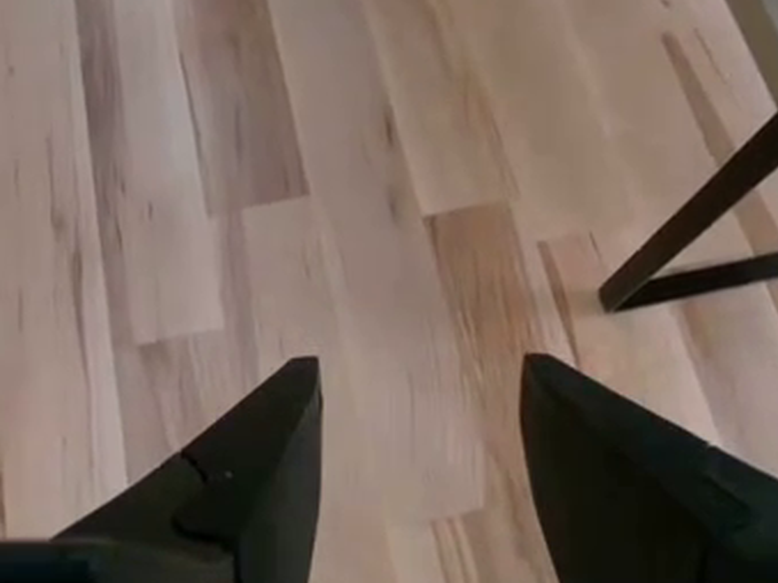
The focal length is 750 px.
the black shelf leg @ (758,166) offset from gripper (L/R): 4 inches right
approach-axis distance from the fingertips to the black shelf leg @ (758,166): 4 inches
